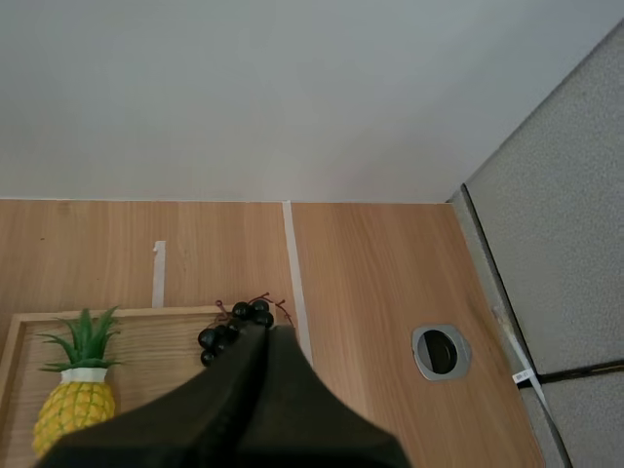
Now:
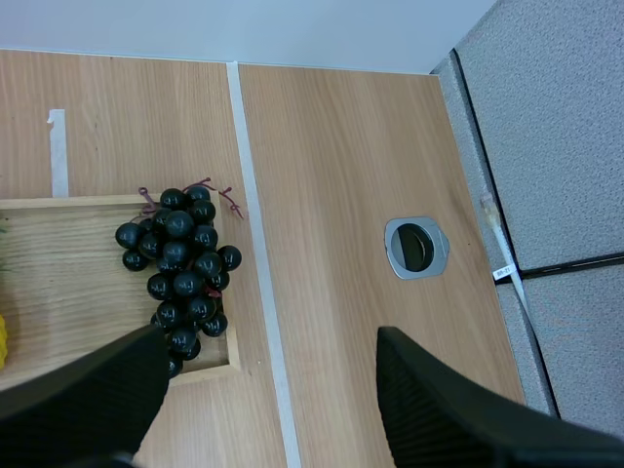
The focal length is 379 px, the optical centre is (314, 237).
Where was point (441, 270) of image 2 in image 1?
[464, 373]
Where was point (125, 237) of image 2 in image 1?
[205, 339]
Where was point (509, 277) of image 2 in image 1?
[528, 381]
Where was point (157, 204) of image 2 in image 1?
[229, 313]
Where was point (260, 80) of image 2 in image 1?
[308, 214]
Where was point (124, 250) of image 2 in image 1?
[202, 349]
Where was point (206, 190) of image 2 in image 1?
[266, 303]
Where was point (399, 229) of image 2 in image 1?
[425, 335]
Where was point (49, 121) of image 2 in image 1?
[154, 249]
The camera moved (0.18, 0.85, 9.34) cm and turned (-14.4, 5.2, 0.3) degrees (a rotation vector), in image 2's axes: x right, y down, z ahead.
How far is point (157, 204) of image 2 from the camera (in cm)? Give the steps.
In image 1: (229, 313)
Lens distortion: small
With the camera's turn undone = (229, 313) rotated by (14.4, -5.2, -0.3) degrees = (194, 218)
Disparity in x = 194 - 157 = 37 px
Pixels from centre = 194 - 314 = -120 px
Depth = (focal length * move right - pixels from centre * move ahead) / disparity = (379 * 0.18 - (-120) * 9.34) / 37 = (68.22 - (-1120.8)) / 37 = 1189.02 / 37 = 32.1 cm
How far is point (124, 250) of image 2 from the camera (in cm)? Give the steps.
In image 1: (202, 349)
Lens distortion: small
With the camera's turn undone = (202, 349) rotated by (14.4, -5.2, -0.3) degrees = (169, 253)
Disparity in x = 169 - 124 = 45 px
Pixels from centre = 169 - 314 = -145 px
Depth = (focal length * move right - pixels from centre * move ahead) / disparity = (379 * 0.18 - (-145) * 9.34) / 45 = (68.22 - (-1354.3)) / 45 = 1422.52 / 45 = 31.6 cm
